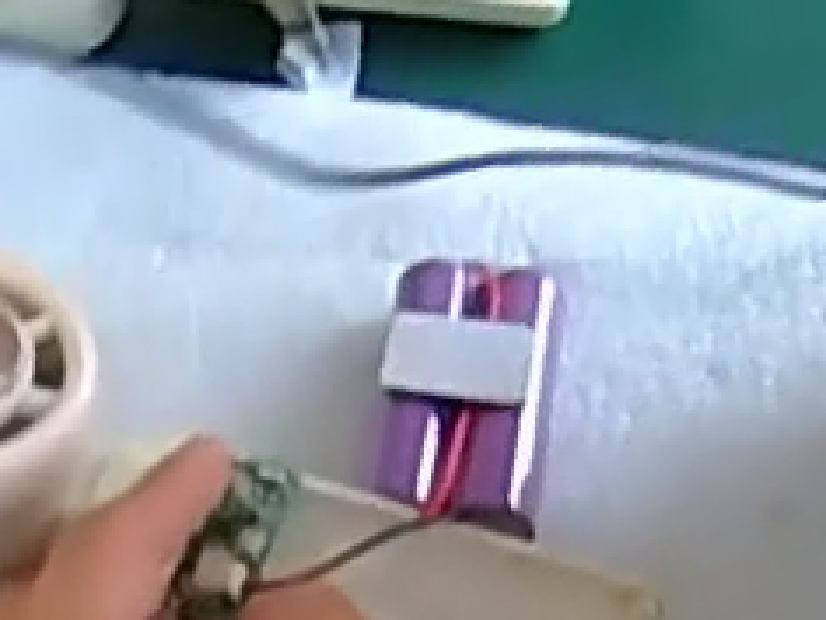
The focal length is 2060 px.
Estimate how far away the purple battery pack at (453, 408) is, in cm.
42.1
